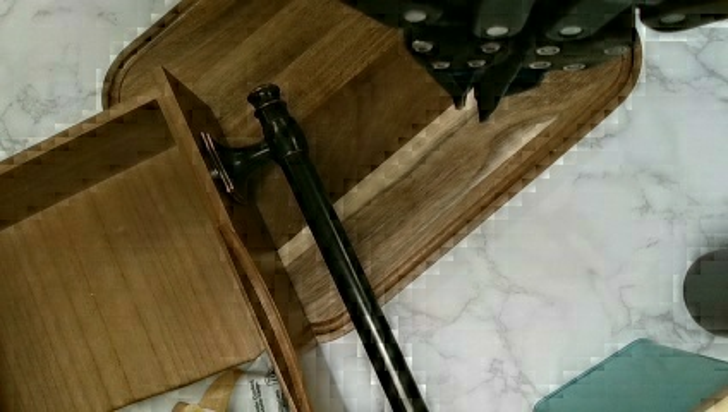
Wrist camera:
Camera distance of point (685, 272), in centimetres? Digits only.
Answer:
42.5
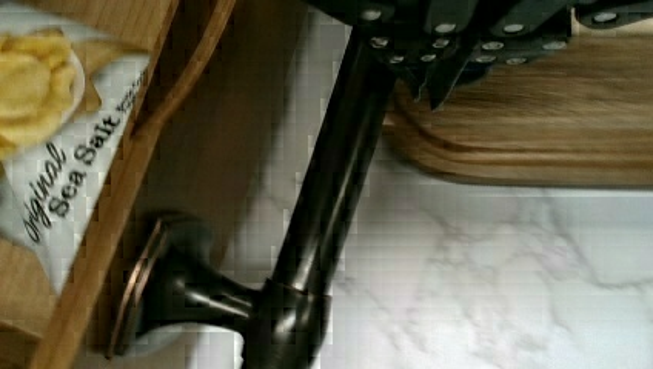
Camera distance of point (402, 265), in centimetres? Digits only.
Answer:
23.9
